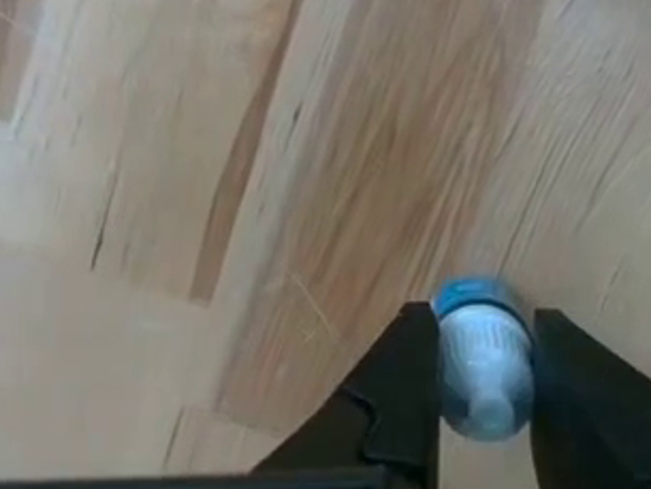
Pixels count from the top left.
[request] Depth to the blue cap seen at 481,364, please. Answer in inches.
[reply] Estimated at 3.7 inches.
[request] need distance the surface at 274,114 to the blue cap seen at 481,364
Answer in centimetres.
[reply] About 6.6 centimetres apart.
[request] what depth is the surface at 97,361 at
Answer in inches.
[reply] Approximately 5.7 inches.
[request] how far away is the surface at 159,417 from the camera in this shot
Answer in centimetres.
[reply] I'd say 14.5 centimetres.
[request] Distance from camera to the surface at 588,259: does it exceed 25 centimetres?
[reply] Nope.
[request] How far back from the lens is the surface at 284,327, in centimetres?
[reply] 13.9 centimetres from the camera.
